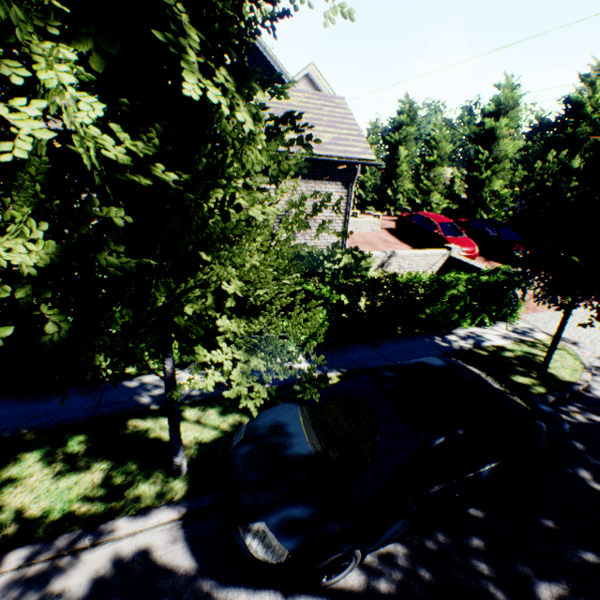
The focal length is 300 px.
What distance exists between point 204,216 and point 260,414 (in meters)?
2.90

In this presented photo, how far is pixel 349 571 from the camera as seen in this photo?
3.38 m

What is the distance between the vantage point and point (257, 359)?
340cm

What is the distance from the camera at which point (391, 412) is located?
3.77 meters

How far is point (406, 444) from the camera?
135 inches

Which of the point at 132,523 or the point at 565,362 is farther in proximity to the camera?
the point at 565,362

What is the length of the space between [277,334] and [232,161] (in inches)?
70.6

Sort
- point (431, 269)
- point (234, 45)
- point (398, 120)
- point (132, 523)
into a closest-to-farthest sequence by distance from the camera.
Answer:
point (234, 45) → point (132, 523) → point (431, 269) → point (398, 120)

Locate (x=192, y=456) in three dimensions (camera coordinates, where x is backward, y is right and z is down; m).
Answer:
(-4.67, -1.67, 2.43)

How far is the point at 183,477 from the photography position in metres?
4.33

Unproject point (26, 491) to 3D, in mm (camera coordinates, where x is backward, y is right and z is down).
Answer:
(-4012, -3654, 2564)

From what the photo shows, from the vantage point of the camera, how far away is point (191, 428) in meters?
5.16

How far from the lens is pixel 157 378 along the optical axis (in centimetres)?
638

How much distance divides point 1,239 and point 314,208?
8.68ft

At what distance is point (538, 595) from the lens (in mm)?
3379

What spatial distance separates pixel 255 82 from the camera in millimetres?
2289

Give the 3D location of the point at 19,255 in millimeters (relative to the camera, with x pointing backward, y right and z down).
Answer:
(-1724, -1613, -256)

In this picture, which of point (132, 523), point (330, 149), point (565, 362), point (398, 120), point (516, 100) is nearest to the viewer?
point (132, 523)

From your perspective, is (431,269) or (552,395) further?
(431,269)

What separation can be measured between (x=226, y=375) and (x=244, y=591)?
93.7 inches

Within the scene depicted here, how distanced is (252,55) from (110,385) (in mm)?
15819

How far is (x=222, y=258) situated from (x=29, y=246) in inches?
51.3

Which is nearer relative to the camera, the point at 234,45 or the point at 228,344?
the point at 234,45
